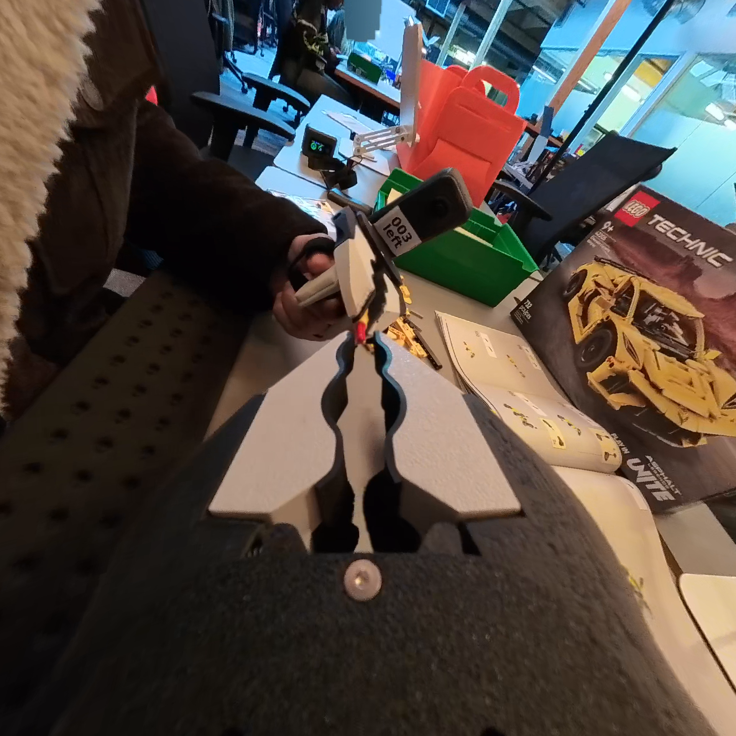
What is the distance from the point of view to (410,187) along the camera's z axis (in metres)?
0.645

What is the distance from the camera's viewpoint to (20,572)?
0.144m

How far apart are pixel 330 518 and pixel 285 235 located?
260 mm

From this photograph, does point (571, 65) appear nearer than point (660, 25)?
Yes

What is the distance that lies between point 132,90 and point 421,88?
1.080m

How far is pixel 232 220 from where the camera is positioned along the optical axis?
299mm

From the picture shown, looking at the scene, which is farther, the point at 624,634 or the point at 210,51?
the point at 210,51

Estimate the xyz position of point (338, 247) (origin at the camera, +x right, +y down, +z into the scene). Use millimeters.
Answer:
(-19, -78, 198)

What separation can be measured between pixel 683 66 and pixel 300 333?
6.660 meters

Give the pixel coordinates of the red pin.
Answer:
(360,330)

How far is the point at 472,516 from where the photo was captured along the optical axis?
63 mm

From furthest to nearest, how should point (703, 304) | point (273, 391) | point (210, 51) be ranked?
point (210, 51) > point (703, 304) > point (273, 391)

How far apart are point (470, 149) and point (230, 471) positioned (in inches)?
43.81

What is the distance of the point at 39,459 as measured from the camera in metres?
0.173

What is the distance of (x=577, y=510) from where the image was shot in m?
0.064

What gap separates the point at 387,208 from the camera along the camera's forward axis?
10.85 inches

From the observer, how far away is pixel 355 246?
0.633ft

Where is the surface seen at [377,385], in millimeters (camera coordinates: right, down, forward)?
(11, 20, 347)
